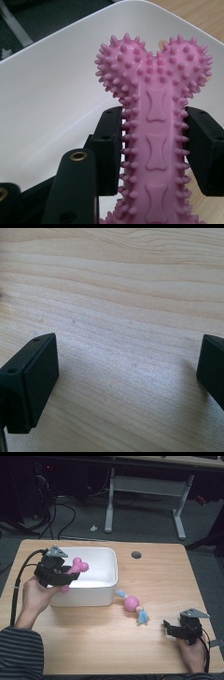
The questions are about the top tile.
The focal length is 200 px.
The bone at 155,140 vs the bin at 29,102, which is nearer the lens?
the bone
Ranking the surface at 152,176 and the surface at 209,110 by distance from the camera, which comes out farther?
the surface at 209,110
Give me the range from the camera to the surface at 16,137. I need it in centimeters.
~26.4 cm
